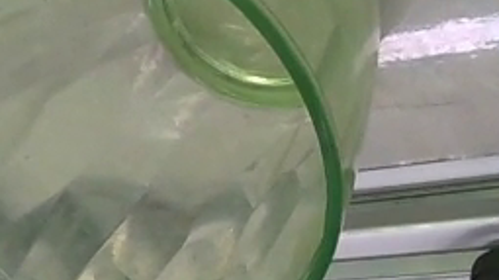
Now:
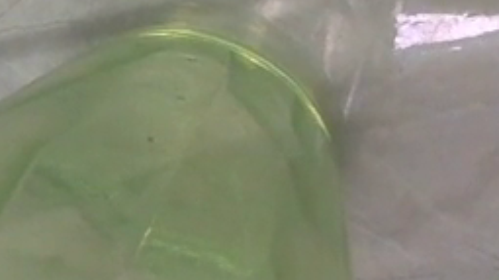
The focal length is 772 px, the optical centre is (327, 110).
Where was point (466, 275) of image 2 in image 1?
[491, 101]
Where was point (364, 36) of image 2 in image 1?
out of view
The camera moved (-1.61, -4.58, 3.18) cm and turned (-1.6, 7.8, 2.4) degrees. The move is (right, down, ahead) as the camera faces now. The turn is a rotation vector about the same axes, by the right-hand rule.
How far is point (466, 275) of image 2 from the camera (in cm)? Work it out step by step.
In image 1: (491, 101)
Lens distortion: small
Corrected for the turn = (491, 101) rotated by (1.6, -7.8, -2.4) degrees = (383, 75)
Parallax in y = 75 - 275 = -200 px
Pixels from centre = 75 - 110 = -35 px
Depth = (focal length · move down - pixels from centre · move ahead) / parallax = (772 · (-4.58) - (-35) · 3.18) / (-200) = (-3535.76 - (-111.3)) / (-200) = -3424.46 / (-200) = 17.1 cm
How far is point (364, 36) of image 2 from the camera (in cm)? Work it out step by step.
In image 1: out of view, so can't triangulate
Depth ≈ 14.6 cm
